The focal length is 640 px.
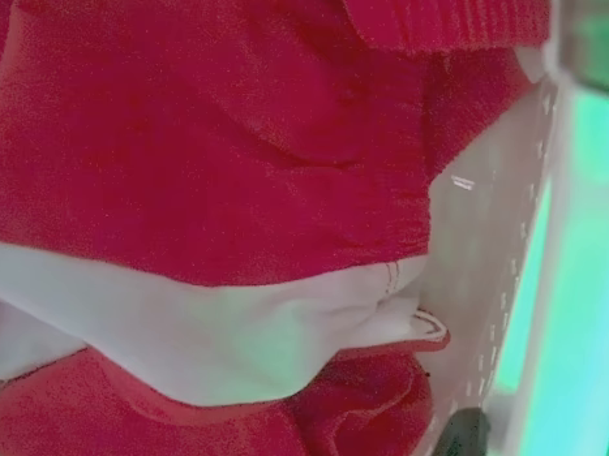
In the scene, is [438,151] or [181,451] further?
[181,451]

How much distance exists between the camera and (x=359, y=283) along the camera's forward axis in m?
0.166

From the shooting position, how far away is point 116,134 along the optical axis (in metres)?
0.169

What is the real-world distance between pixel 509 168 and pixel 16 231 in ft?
0.401

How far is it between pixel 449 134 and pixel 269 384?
0.078 metres

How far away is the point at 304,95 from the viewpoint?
166 millimetres

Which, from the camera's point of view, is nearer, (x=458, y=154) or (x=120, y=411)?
(x=458, y=154)

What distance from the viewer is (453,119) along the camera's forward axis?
16.7 cm

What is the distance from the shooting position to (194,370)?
0.543ft

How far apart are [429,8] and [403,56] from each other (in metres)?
0.019

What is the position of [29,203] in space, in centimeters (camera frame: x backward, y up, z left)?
(-16.8, 0.4, 5.9)

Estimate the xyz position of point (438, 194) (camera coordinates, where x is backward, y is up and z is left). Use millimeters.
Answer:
(-188, 10, -38)

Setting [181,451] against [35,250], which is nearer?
[35,250]

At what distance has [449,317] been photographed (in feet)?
0.631

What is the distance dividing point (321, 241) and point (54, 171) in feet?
0.198

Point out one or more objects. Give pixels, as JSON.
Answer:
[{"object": "loop handle", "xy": [583, 283]}]

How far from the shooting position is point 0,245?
16.7 centimetres

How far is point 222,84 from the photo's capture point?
16.8 cm
